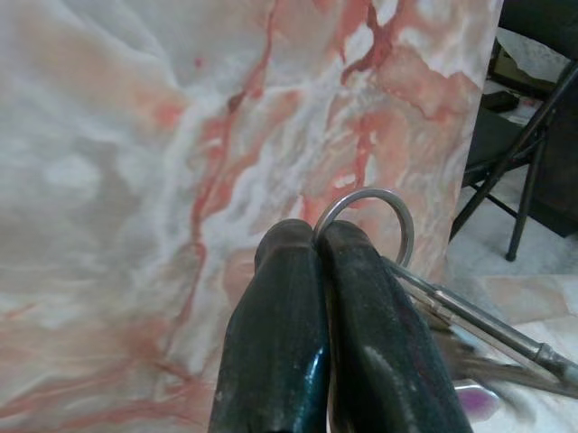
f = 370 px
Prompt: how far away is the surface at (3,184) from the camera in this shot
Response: 0.174 m

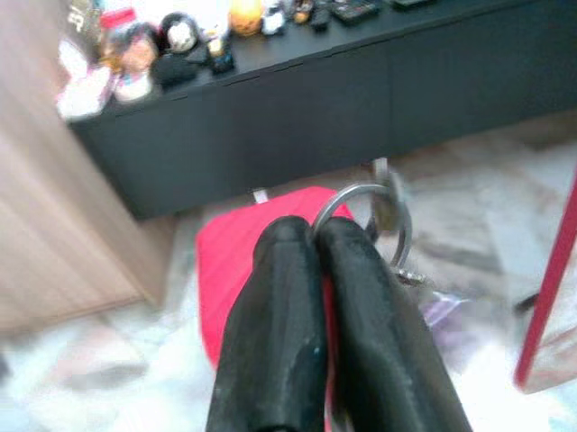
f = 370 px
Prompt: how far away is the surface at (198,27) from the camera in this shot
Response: 1.043 m

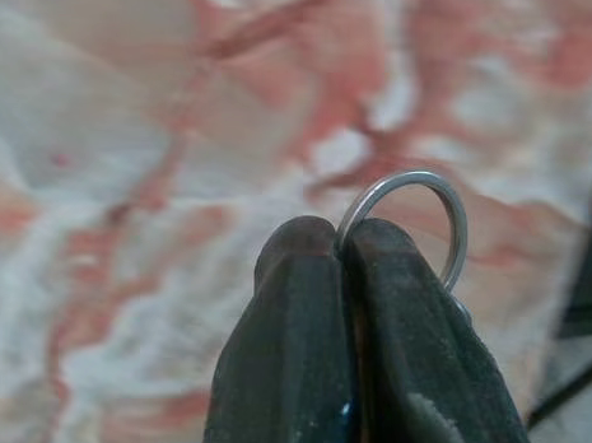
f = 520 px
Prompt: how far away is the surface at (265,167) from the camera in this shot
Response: 0.247 m

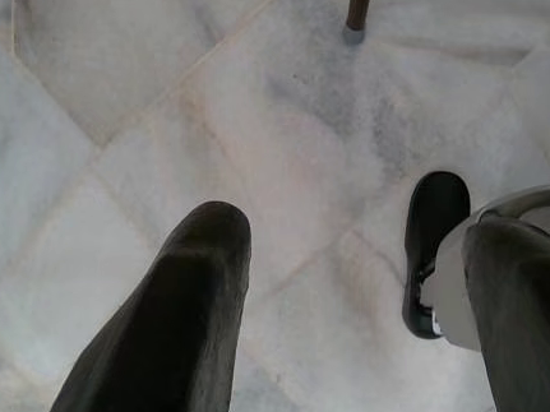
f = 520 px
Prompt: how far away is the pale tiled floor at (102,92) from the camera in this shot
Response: 0.665 m

